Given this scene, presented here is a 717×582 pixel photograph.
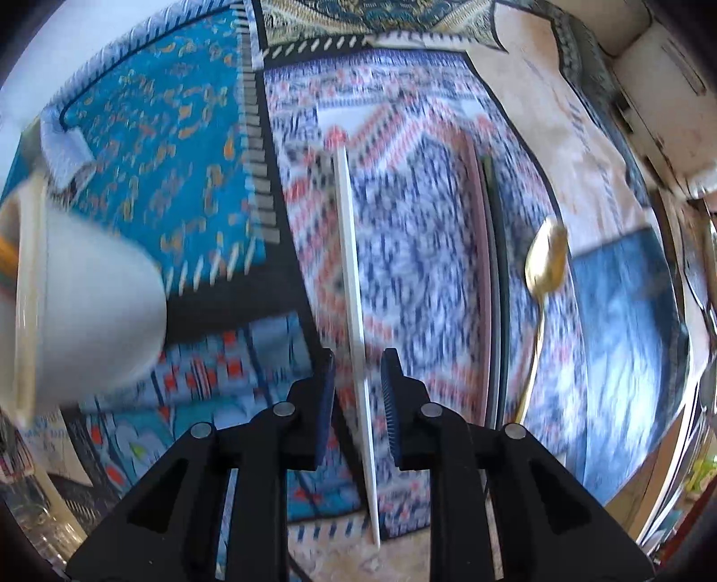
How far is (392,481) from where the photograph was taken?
11.0cm

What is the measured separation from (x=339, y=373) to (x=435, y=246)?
7.3 centimetres

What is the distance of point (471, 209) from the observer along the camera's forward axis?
0.428ft

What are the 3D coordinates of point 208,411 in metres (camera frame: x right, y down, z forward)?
(-0.071, 0.058, 0.106)

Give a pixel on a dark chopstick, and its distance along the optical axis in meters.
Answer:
(503,286), 0.124 meters

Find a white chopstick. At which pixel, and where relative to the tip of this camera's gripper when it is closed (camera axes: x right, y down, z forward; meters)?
(352, 287), offset (-0.003, -0.035, -0.013)

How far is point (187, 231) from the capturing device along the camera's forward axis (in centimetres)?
11.5

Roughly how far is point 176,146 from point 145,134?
0.039m

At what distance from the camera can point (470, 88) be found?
14.4cm

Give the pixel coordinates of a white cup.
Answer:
[90, 305]

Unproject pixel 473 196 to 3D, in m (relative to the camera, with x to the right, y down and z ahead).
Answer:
(0.061, -0.048, 0.131)

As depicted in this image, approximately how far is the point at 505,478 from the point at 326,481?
9.0 centimetres

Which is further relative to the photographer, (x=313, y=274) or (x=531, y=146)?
(x=531, y=146)

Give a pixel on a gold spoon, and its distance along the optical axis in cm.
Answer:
[545,264], 12.6 cm

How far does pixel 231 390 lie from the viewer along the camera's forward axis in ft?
0.357

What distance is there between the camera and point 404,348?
11.9 cm

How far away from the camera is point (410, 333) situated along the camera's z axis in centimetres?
12.0

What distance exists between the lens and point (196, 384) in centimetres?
10.7

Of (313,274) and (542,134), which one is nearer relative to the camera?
(313,274)

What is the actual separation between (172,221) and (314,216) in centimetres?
7.6

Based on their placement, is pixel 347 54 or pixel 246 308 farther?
pixel 347 54
